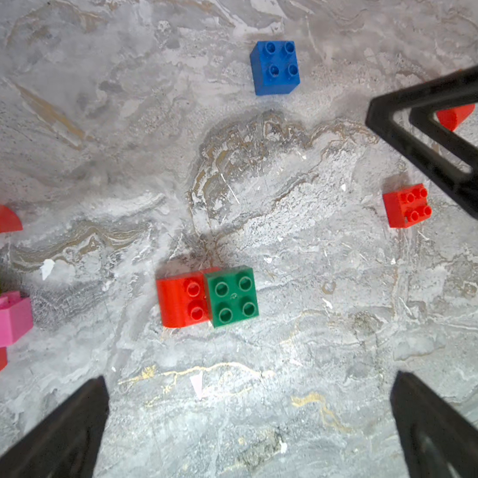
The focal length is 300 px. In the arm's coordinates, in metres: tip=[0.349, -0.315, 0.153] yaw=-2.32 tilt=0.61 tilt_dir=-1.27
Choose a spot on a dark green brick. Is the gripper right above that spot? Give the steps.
Dark green brick: at (232, 295)
Where the gripper would land: (195, 308)
Gap right in the image ≈ 0.022 m
Gap up in the image ≈ 0.009 m
Image right, in the arm's axes = (cos(yaw), sin(yaw)) = (cos(-2.32), sin(-2.32)) = (-0.681, -0.732)
Image up, in the arm's axes = (-sin(yaw), cos(yaw)) = (0.732, -0.681)
Move = gap right × image right + gap up × image up = 0.022 × (-0.681, -0.732) + 0.009 × (0.732, -0.681) = (-0.008, -0.022) m
New position = tip + move = (0.349, -0.315) + (-0.008, -0.022) = (0.341, -0.337) m
Distance to move = √((-0.008)² + (-0.022)²) = 0.023 m
Lined up (within 0.02 m)? 0.023 ≥ 0.02, so no
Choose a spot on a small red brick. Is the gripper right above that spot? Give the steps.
Small red brick: at (407, 204)
Where the gripper would land: (195, 308)
Gap right in the image ≈ 0.189 m
Gap up in the image ≈ 0.072 m
Image right, in the arm's axes = (cos(yaw), sin(yaw)) = (cos(-2.32), sin(-2.32)) = (-0.681, -0.732)
Image up, in the arm's axes = (-sin(yaw), cos(yaw)) = (0.732, -0.681)
Move = gap right × image right + gap up × image up = 0.189 × (-0.681, -0.732) + 0.072 × (0.732, -0.681) = (-0.076, -0.187) m
New position = tip + move = (0.349, -0.315) + (-0.076, -0.187) = (0.273, -0.502) m
Distance to move = √((-0.076)² + (-0.187)²) = 0.202 m
Lined up (within 0.02 m)? 0.202 ≥ 0.02, so no
